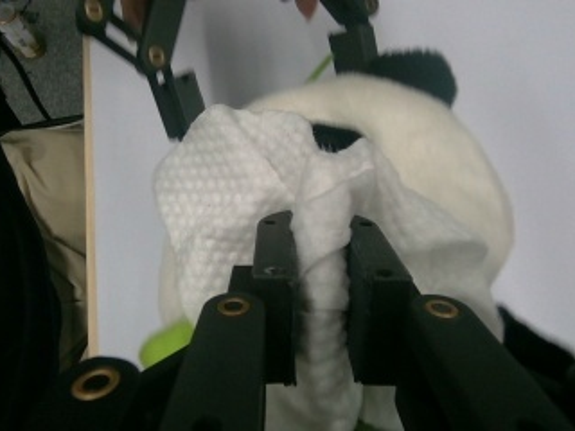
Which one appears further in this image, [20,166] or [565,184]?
[20,166]

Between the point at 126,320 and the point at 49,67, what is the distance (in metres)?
1.13

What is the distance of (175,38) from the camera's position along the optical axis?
135mm

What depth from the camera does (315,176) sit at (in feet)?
0.32

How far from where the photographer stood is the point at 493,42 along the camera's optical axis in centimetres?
27.0

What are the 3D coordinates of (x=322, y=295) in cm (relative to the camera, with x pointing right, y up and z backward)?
(0.8, -1.8, -8.6)

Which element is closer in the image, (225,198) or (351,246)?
(351,246)

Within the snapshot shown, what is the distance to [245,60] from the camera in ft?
0.86

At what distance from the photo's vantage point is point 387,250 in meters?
0.08

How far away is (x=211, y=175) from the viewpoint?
0.12 metres

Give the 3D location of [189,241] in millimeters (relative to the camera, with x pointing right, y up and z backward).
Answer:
(-28, -7, -110)

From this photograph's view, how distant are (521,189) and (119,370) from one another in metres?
0.25

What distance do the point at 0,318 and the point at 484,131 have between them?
1.153 feet

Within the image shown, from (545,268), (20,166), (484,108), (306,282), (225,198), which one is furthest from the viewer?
(20,166)

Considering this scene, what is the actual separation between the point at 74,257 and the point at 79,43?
1001 millimetres

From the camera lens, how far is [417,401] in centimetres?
6.7

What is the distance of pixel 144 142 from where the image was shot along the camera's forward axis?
24.2 centimetres
